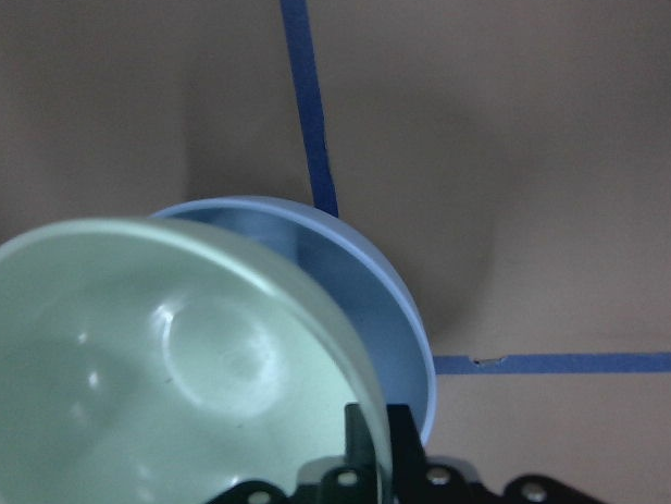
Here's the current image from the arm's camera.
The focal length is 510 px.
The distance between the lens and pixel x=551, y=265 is 206 mm.
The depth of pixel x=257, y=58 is 203 mm.
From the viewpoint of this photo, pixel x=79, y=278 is 160 mm away.
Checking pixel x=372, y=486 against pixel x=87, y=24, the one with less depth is pixel x=372, y=486.
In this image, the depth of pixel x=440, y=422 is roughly 244 mm.
